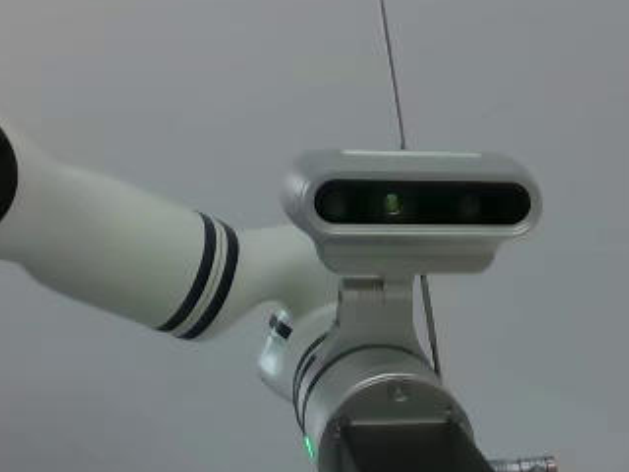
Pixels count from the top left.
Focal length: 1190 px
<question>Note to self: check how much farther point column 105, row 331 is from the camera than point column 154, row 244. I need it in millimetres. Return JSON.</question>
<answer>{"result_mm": 322}</answer>
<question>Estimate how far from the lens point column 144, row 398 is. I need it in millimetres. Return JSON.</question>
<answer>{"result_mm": 853}</answer>
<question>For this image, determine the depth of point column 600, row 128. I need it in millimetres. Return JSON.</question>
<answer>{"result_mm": 843}</answer>
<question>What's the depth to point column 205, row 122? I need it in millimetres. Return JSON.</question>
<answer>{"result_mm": 828}</answer>
